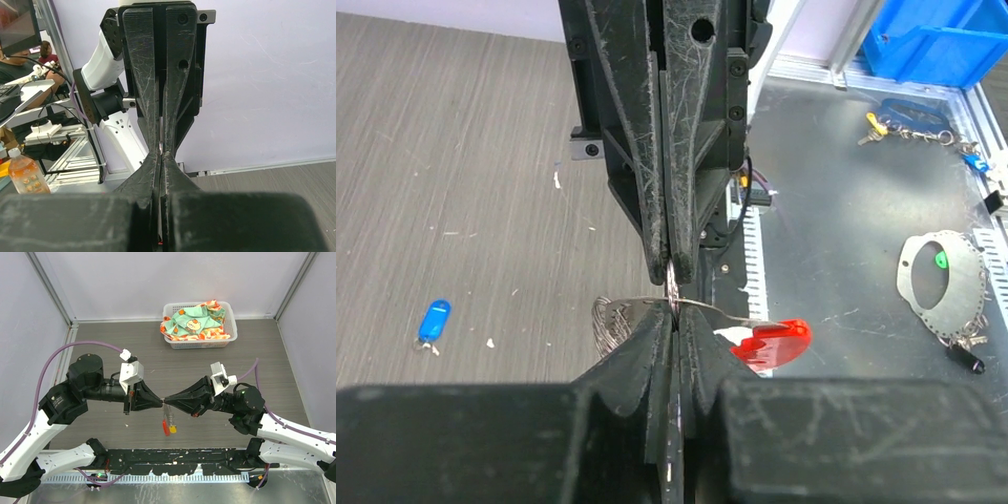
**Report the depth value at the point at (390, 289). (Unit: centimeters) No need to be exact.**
roughly 52 cm

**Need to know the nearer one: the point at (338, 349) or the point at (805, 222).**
the point at (338, 349)

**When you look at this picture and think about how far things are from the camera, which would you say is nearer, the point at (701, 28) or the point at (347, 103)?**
the point at (701, 28)

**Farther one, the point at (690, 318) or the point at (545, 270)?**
the point at (545, 270)

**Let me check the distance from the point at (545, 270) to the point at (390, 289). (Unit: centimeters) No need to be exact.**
roughly 17 cm

